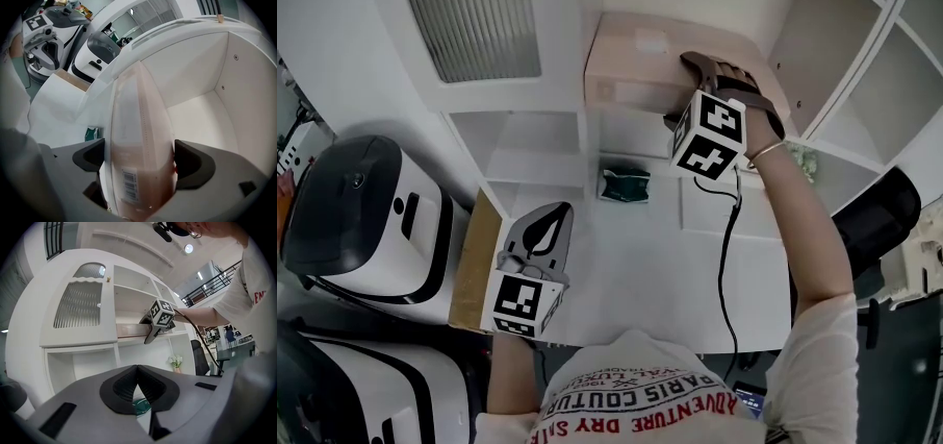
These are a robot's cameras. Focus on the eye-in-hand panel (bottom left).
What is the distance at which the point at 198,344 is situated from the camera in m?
0.852

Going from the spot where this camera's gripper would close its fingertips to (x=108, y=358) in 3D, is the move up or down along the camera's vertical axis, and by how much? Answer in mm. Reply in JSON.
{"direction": "down", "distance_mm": 115}

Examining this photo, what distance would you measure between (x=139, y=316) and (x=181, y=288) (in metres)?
6.298

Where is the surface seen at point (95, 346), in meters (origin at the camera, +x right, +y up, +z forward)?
(-0.138, -0.044, 0.188)

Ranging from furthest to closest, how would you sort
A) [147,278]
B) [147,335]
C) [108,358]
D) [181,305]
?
[181,305] → [147,278] → [108,358] → [147,335]

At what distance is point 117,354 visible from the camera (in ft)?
0.715

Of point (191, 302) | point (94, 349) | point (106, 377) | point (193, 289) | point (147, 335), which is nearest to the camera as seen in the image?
point (106, 377)

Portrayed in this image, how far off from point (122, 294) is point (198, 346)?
126.5 centimetres

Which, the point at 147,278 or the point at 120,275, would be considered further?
the point at 147,278

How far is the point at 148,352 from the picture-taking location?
0.551 metres

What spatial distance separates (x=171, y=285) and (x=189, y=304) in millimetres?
2092

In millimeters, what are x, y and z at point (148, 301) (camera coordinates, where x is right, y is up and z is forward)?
(86, 255, 496)

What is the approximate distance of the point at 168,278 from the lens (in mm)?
3810

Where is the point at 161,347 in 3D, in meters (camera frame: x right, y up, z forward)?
(0.241, -0.147, 0.653)

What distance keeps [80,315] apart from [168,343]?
80.6 cm

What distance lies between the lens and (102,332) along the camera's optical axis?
0.662ft

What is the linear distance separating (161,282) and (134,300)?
1450 millimetres

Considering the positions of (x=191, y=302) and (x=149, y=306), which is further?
(x=191, y=302)

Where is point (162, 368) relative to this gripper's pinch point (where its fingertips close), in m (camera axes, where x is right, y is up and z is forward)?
(0.228, -0.294, 0.467)

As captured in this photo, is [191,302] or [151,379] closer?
[151,379]

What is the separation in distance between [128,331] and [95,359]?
0.303 meters

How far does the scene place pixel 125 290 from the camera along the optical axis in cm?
34.8

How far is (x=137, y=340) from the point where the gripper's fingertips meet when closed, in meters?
0.186

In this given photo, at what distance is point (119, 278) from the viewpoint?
0.496 m

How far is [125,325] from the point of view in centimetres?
25.9

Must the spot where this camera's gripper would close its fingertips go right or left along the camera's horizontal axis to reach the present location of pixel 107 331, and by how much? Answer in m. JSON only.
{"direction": "left", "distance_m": 0.116}

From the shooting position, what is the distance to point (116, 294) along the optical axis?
1.194 ft
